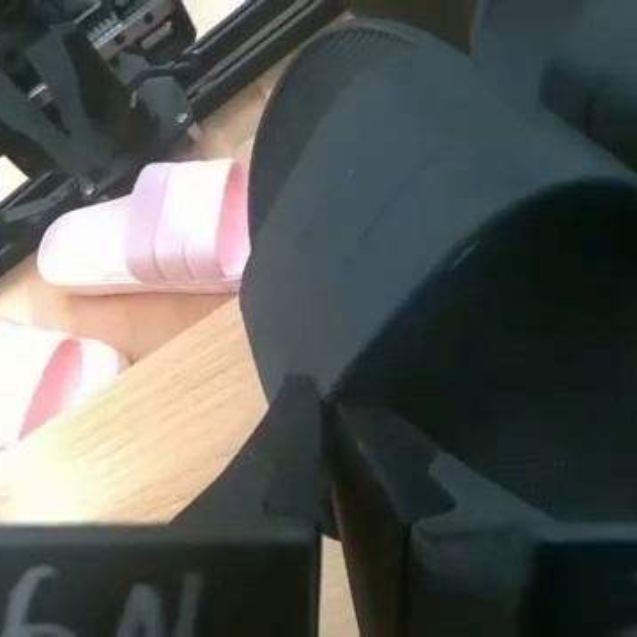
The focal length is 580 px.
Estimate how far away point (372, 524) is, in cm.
7.4
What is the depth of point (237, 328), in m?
0.217
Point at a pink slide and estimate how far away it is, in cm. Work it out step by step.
Position in the image: (158, 239)
Opposite edges: (141, 174), (144, 291)
Apparent size = √((144 − 141)² + (291 − 174)²) = 117 px
True size ≈ 8.7 cm
Depth = focal length × true size / apparent size = 580 × 8.7 / 117 = 43.1 cm
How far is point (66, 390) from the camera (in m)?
0.426
